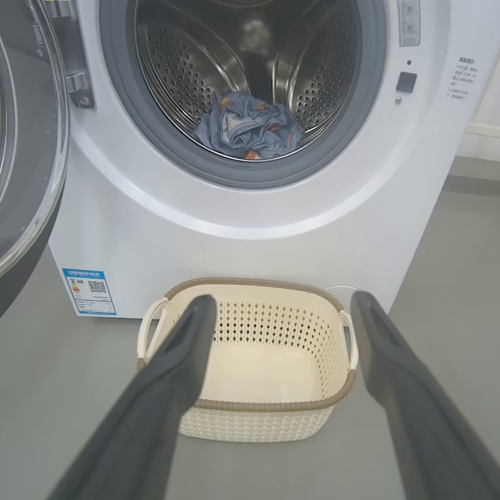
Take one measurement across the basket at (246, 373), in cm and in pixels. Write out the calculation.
True size ~ 22.7 cm
Endpoints: (243, 442), (251, 280)
Size in pixels = sqrt((251 - 243)**2 + (442 - 280)**2) = 162 px
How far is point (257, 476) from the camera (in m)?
0.438
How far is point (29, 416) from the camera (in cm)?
46.1
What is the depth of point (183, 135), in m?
0.468
